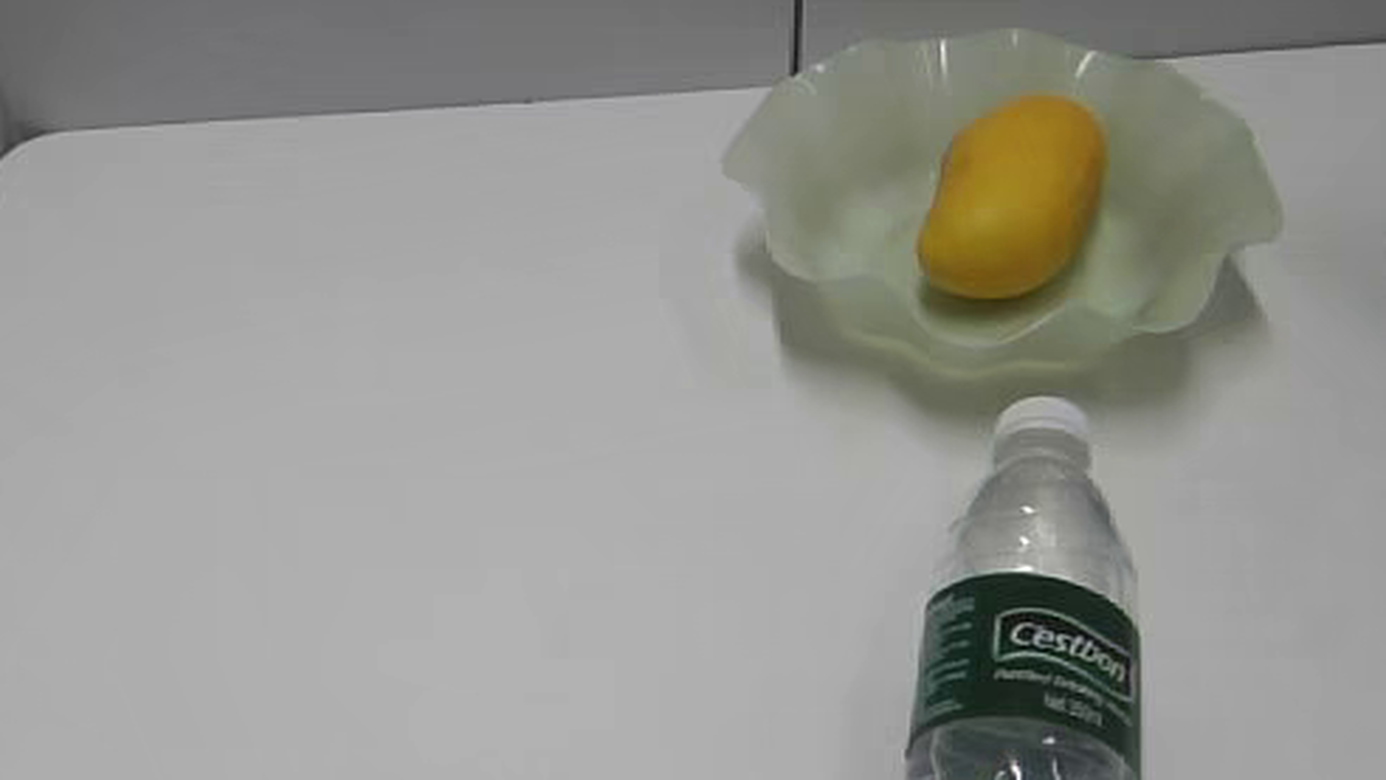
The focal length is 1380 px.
the depth move for the bottle to reach the mango, relative to the camera, is farther
Vertical direction of the mango from the bottle in the frame: up
